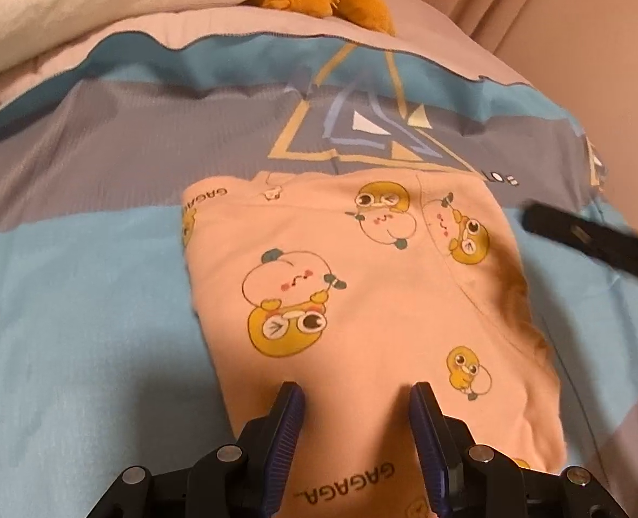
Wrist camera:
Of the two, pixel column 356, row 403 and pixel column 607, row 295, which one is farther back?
Pixel column 607, row 295
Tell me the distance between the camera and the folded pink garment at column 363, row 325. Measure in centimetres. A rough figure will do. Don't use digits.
Fourteen centimetres
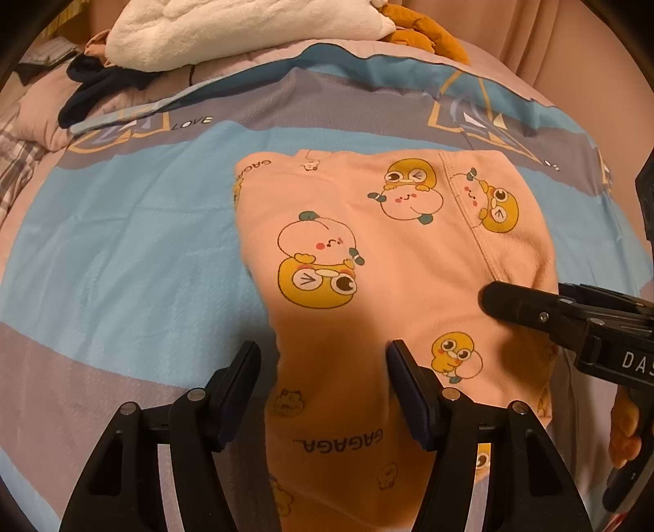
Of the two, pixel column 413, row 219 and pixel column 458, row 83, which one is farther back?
Pixel column 458, row 83
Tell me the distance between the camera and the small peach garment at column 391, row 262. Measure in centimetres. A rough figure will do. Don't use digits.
Twelve centimetres
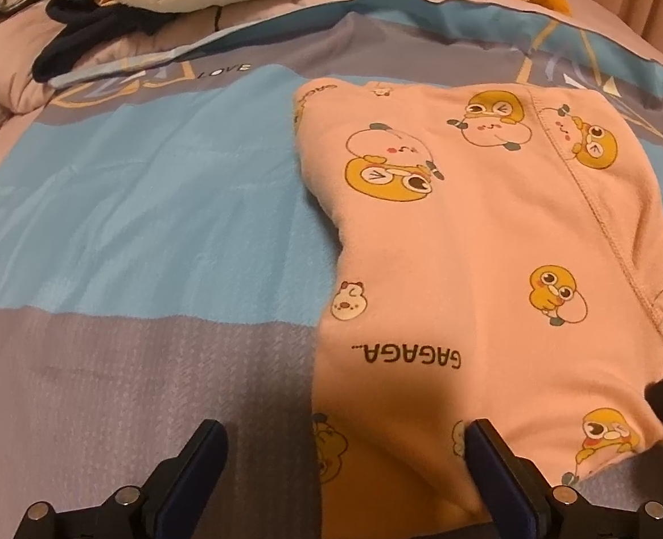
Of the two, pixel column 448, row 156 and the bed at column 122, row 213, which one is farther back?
The bed at column 122, row 213
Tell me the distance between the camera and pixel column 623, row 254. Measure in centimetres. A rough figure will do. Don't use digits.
Twelve centimetres
